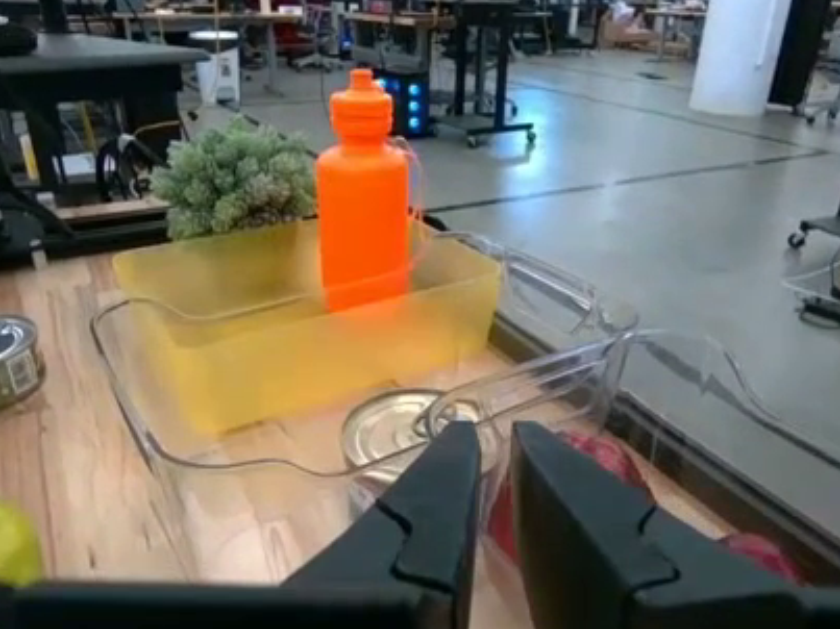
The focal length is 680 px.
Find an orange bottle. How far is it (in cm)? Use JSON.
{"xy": [361, 165], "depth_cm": 51.5}
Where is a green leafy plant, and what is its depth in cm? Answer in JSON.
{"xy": [232, 184], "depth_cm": 56.2}
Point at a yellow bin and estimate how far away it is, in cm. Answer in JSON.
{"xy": [259, 357], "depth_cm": 42.2}
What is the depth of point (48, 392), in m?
0.472
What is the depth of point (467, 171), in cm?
430.6
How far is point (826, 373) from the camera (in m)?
2.224
